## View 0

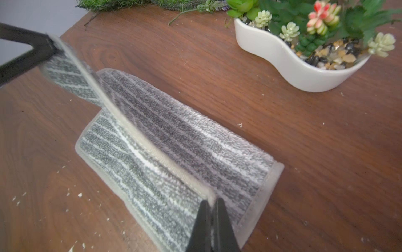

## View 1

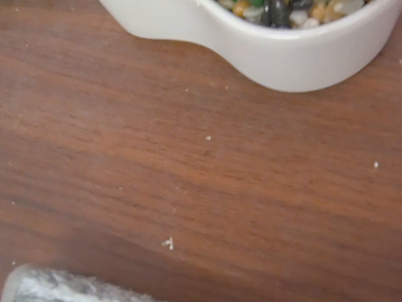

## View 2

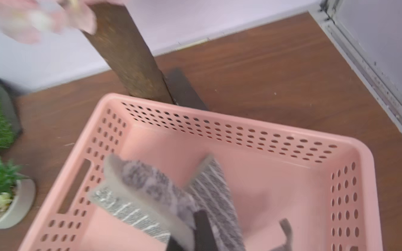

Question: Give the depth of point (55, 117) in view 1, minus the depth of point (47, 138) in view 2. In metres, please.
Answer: -0.180 meters.

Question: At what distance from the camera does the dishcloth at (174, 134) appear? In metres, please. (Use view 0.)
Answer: About 0.177 meters.

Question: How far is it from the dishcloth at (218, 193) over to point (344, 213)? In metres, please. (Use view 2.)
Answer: About 0.129 meters.

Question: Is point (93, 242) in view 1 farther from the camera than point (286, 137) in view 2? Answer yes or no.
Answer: No.

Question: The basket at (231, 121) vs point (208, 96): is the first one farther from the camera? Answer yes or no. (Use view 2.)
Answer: No.

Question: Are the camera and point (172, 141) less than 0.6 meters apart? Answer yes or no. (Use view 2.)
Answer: Yes.

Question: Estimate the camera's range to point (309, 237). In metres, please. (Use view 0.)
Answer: About 0.119 meters.

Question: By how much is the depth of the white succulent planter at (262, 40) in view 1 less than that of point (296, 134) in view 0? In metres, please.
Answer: 0.038 meters.

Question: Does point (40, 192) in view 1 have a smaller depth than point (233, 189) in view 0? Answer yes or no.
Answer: No.

